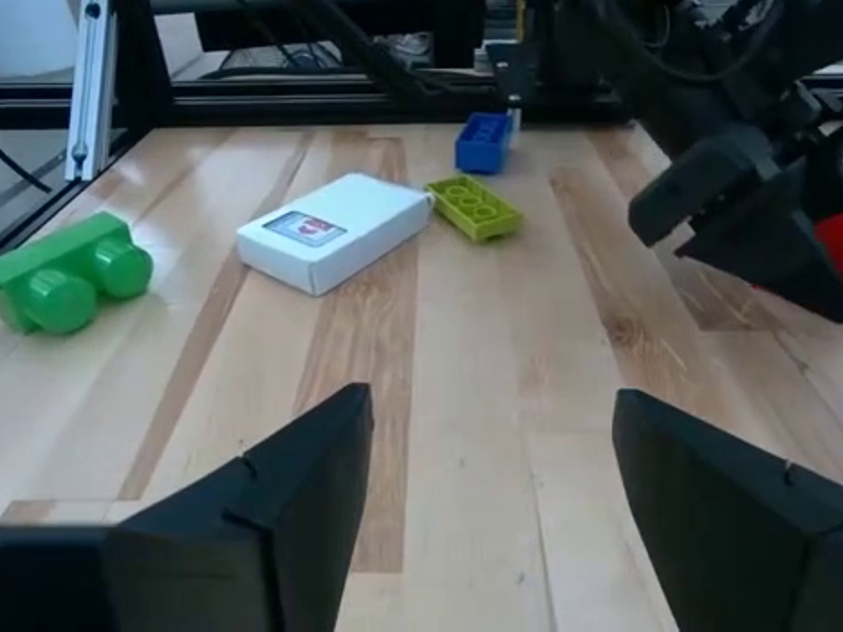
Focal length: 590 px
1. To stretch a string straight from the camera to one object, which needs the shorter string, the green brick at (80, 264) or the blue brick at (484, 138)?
The green brick.
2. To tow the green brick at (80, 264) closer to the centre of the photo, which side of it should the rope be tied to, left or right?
Right.
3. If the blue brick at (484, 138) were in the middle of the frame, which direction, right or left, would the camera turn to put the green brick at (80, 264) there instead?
Left.
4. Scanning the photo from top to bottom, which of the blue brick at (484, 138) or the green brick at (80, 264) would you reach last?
The green brick.
